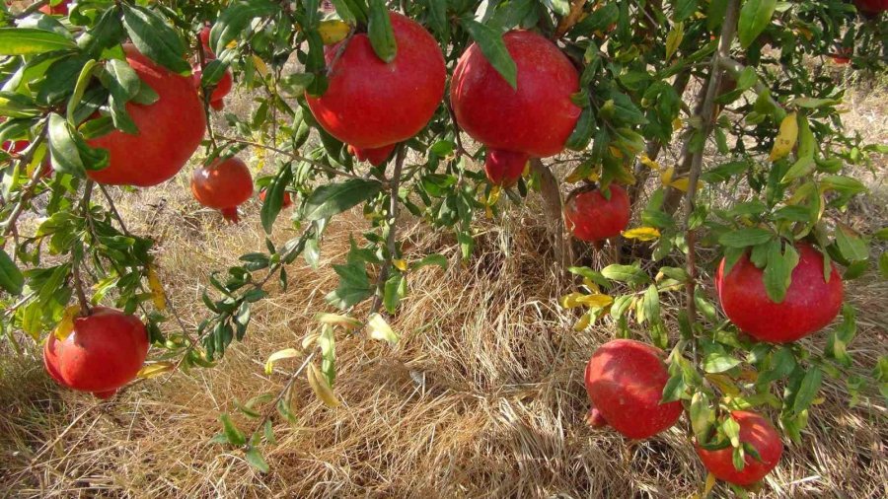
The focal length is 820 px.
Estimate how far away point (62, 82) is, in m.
0.471
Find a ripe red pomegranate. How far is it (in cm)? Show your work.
Location: (519, 107)
Edge pixels: (450, 95), (579, 107)
Apparent size = sqrt((579 - 450)**2 + (107 - 95)**2) = 130 px
Actual size ~ 8.6 cm
Distance from the camera = focal length * actual size / apparent size = 820 * 8.6 / 130 = 54.2 cm
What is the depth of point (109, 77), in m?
0.477
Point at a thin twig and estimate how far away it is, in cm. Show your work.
Location: (392, 231)
Edge pixels: (376, 312), (402, 144)
Apparent size = sqrt((402 - 376)**2 + (312 - 144)**2) = 170 px
Actual size ~ 13.6 cm
Distance from the camera = focal length * actual size / apparent size = 820 * 13.6 / 170 = 65.6 cm
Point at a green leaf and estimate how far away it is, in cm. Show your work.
Location: (338, 197)
Edge pixels: (302, 212), (381, 183)
Apparent size = sqrt((381 - 302)**2 + (212 - 183)**2) = 84 px
Actual size ~ 6.7 cm
Distance from the camera = focal length * actual size / apparent size = 820 * 6.7 / 84 = 65.4 cm
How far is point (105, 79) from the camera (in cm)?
47.7
